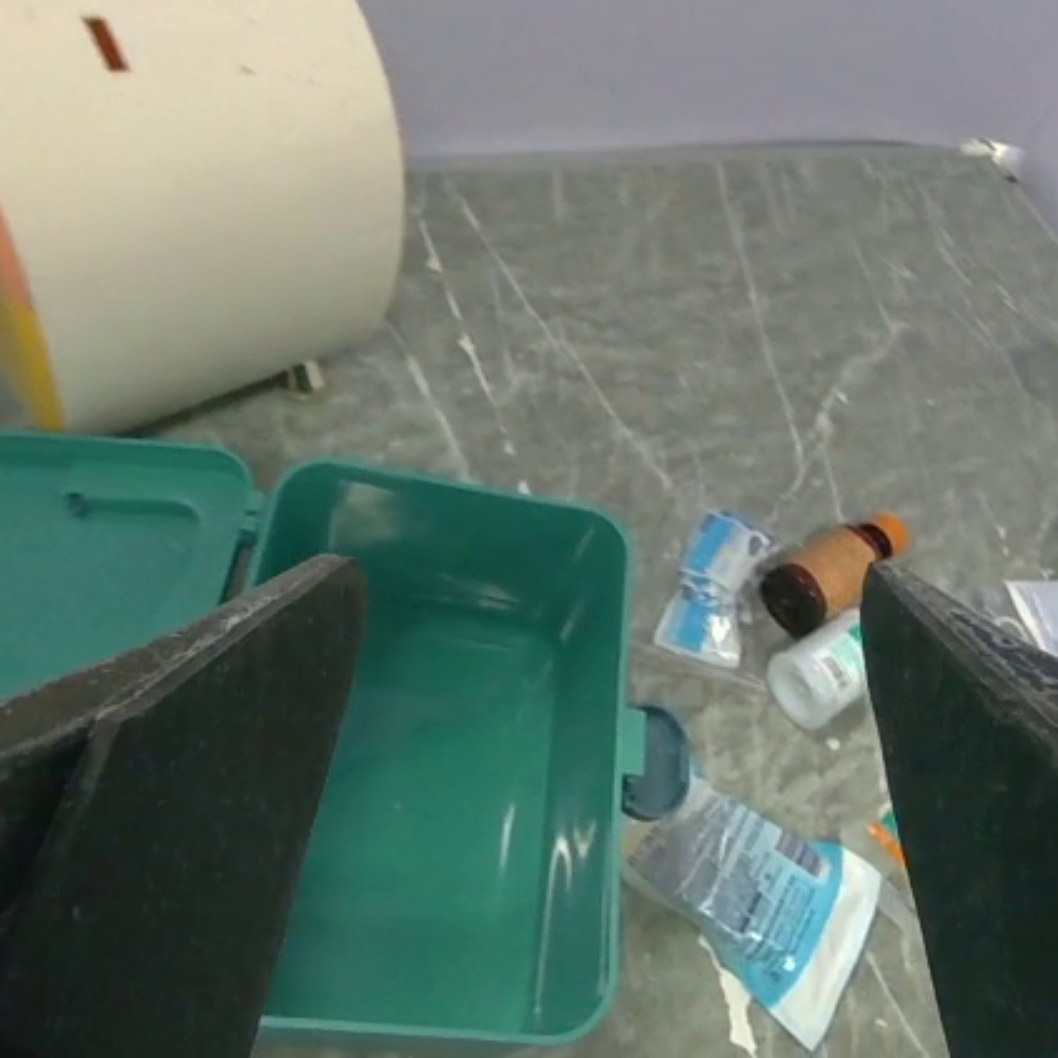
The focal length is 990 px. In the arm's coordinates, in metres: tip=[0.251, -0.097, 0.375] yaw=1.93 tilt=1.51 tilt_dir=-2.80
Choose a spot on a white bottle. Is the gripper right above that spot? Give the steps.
White bottle: at (818, 675)
Going straight down, the gripper lands at: (396, 972)
Offset right in the image ~ 0.197 m
Offset up in the image ~ 0.152 m
Image right, in the arm's axes = (cos(yaw), sin(yaw)) = (cos(1.93), sin(1.93)) = (-0.352, 0.936)
Image up, in the arm's axes = (-sin(yaw), cos(yaw)) = (-0.936, -0.352)
Move = offset right * image right + offset up * image up = 0.197 * (-0.352, 0.936) + 0.152 * (-0.936, -0.352) = (-0.212, 0.131) m
Goal = tip + move = (0.251, -0.097) + (-0.212, 0.131) = (0.039, 0.034) m
Length of the move = sqrt((-0.212)**2 + 0.131**2) = 0.249 m
Lined up (within 0.02 m)? 0.249 >= 0.02, so no
